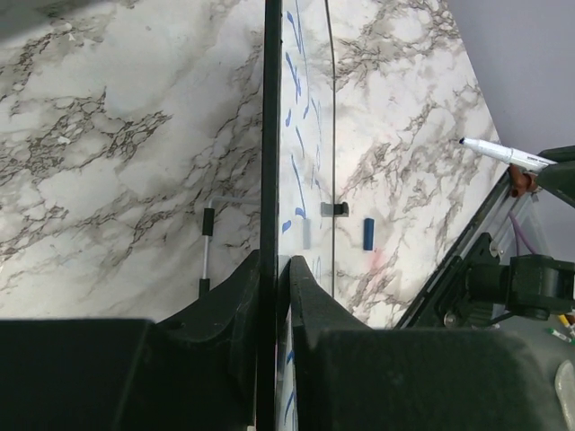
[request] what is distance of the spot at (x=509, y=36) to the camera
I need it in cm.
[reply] 60.0 cm
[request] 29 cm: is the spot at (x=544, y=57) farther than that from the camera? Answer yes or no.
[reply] yes
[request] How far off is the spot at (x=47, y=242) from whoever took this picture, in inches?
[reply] 10.6 in
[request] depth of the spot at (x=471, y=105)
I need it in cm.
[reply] 63.3 cm
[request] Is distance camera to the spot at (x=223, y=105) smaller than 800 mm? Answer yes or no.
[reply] yes
